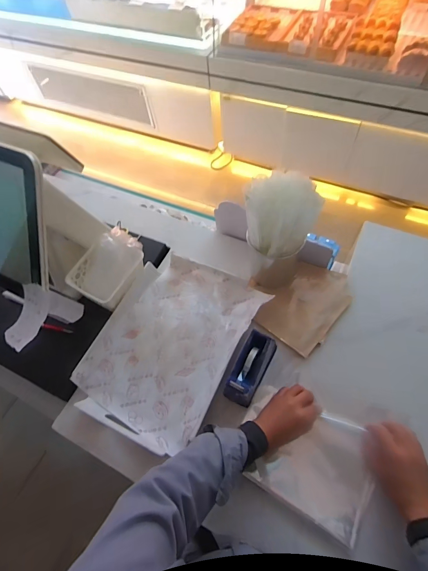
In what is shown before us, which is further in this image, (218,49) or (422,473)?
(218,49)

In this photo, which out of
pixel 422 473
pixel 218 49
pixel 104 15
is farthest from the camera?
pixel 104 15

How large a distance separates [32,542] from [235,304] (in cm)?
169.5

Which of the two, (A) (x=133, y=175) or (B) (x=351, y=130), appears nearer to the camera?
(B) (x=351, y=130)

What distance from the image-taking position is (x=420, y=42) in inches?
57.14

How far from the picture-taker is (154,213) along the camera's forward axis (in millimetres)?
1014

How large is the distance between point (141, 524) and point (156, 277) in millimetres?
529

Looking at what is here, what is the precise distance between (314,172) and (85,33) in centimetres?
168.3

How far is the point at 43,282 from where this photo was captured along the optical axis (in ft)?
1.677

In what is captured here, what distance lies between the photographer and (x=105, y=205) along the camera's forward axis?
3.063ft

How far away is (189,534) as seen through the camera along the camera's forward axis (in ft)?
1.247

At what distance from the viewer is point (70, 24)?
2.013 m

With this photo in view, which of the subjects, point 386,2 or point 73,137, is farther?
point 73,137

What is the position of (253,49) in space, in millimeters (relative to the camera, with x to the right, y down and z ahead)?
(201, -1205, 1639)

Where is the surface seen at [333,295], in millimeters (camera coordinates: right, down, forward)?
(266, 23, 715)

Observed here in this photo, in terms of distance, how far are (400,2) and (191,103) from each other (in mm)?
1250

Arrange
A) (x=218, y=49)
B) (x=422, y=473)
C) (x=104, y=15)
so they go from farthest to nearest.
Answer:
(x=104, y=15) > (x=218, y=49) > (x=422, y=473)

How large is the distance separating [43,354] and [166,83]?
1.994m

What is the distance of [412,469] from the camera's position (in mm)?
484

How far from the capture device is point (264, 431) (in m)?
0.532

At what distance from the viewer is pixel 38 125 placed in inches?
87.05

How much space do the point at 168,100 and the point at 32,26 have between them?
985 mm

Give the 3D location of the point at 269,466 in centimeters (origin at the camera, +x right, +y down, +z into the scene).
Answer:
(9.6, 31.5, 56.0)
